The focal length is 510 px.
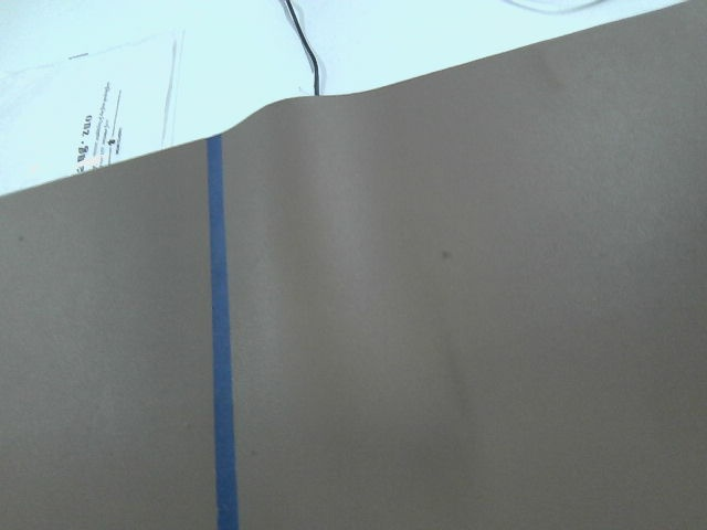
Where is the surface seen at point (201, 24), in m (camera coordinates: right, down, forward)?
(-0.160, -0.256, 0.540)

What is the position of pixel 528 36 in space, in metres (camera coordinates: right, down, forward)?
(0.149, -0.198, 0.440)

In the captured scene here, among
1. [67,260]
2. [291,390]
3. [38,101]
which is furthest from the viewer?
[38,101]

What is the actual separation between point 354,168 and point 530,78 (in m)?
0.111

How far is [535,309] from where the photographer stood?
0.771ft

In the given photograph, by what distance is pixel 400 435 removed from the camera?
0.739ft

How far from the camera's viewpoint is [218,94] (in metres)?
0.490

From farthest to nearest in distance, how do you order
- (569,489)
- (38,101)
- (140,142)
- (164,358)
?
(38,101) → (140,142) → (164,358) → (569,489)

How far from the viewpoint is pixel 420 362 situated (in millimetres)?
236

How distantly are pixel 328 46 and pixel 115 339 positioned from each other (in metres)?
0.339

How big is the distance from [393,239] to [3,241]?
0.833 feet

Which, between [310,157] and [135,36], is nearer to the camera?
[310,157]

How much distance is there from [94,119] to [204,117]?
0.124 m

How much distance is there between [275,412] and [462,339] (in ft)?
0.308

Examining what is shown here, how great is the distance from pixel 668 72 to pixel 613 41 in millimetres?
35

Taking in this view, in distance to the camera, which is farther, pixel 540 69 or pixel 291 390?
pixel 540 69

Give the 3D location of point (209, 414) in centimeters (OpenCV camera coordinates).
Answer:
(-7.0, 7.1, 24.9)

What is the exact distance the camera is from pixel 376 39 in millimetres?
476

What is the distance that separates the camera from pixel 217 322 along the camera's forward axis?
0.882ft

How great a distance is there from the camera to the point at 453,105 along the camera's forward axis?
0.959ft

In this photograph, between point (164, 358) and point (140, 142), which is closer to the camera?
point (164, 358)

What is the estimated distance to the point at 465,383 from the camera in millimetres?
228

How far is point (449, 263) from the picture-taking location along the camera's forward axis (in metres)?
0.253
